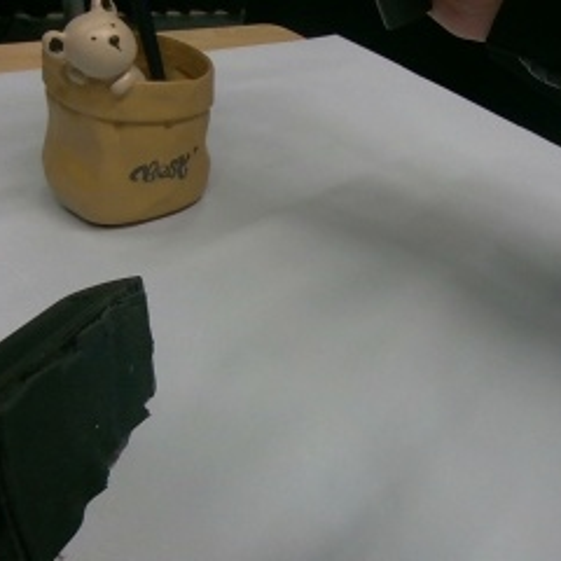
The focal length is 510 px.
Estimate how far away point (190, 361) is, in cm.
21.2
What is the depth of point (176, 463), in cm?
17.8
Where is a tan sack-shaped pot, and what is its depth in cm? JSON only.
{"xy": [125, 143], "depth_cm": 23.3}
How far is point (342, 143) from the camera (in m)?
0.401
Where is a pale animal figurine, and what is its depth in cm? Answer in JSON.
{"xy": [97, 47], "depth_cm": 19.9}
